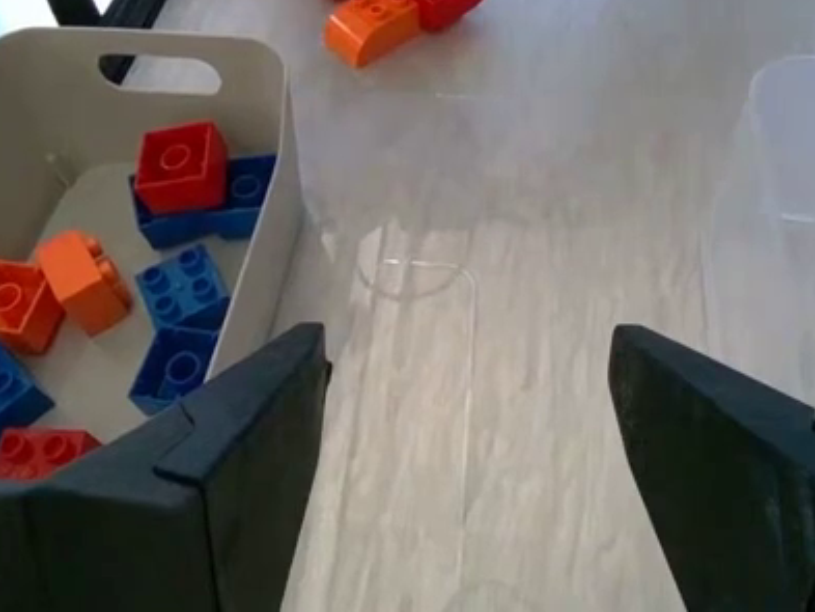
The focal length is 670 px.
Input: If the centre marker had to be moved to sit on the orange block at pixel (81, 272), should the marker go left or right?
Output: left
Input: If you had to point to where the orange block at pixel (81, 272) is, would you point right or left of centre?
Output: left
